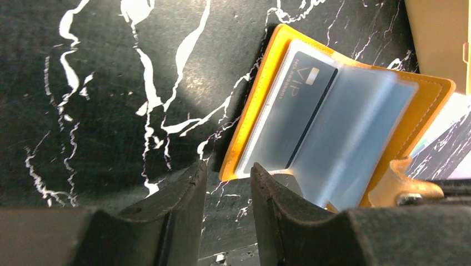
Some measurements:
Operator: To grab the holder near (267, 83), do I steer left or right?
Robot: Aligning the TCP with the holder near (267, 83) requires a shift to the right.
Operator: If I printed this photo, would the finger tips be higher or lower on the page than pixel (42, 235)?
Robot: The finger tips are higher in the photo.
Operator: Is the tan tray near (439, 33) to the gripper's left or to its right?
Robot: With respect to the fingers, the tan tray near (439, 33) is located on the right.
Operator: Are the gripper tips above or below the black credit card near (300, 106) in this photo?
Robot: In the photo, the gripper tips are below the black credit card near (300, 106).
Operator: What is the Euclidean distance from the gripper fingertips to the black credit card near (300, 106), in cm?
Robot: Distance from the claw tips to the black credit card near (300, 106) is estimated at 6.3 centimetres.
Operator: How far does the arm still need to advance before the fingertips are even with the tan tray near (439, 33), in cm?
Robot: In the pointing direction, the distance still to close between the jaws and the tan tray near (439, 33) is 8.4 centimetres.
